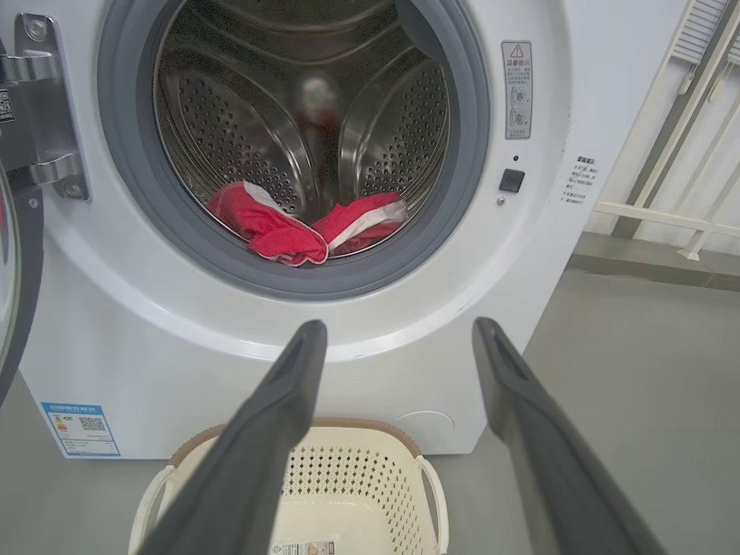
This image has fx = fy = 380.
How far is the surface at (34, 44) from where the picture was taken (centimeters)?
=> 27.4 cm
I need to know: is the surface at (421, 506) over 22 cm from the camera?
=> yes
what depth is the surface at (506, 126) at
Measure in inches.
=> 13.6 in
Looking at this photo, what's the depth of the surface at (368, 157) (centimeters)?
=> 68.9 cm
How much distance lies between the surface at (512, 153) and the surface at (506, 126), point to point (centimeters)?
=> 2.9 cm
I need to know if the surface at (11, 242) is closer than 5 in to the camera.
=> no
